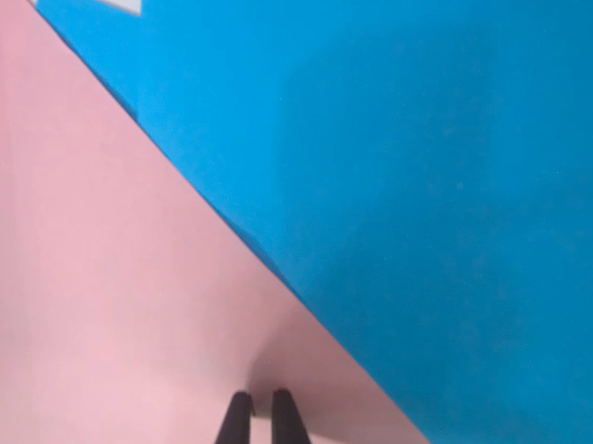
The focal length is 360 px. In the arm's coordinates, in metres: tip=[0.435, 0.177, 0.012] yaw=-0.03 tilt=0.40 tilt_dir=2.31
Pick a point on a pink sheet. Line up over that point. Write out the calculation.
Pink sheet: at (19, 337)
Spot straight below the gripper: (276, 370)
Gap right in the picture: about -0.088 m
Gap up in the picture: about 0.001 m
Picture right, in the arm's axes = (cos(yaw), sin(yaw)) = (cos(-0.03), sin(-0.03)) = (1.000, -0.030)
Picture up, in the arm's axes = (-sin(yaw), cos(yaw)) = (0.030, 1.000)
Move = gap right * picture right + gap up * picture up = -0.088 * (1.000, -0.030) + 0.001 * (0.030, 1.000) = (-0.088, 0.004) m
Goal = tip + move = (0.435, 0.177) + (-0.088, 0.004) = (0.347, 0.181) m
Length of the move = sqrt((-0.088)^2 + 0.004^2) = 0.088 m
Already lined up (within 0.02 m)? 0.088 >= 0.02, so no
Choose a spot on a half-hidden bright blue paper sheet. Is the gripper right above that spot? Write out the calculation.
Half-hidden bright blue paper sheet: at (454, 79)
Spot straight below the gripper: (276, 370)
Gap right in the picture: about 0.042 m
Gap up in the picture: about 0.078 m
Picture right, in the arm's axes = (cos(yaw), sin(yaw)) = (cos(-0.03), sin(-0.03)) = (1.000, -0.030)
Picture up, in the arm's axes = (-sin(yaw), cos(yaw)) = (0.030, 1.000)
Move = gap right * picture right + gap up * picture up = 0.042 * (1.000, -0.030) + 0.078 * (0.030, 1.000) = (0.044, 0.077) m
Goal = tip + move = (0.435, 0.177) + (0.044, 0.077) = (0.479, 0.254) m
Length of the move = sqrt(0.044^2 + 0.077^2) = 0.089 m
Lined up (within 0.02 m)? 0.089 >= 0.02, so no
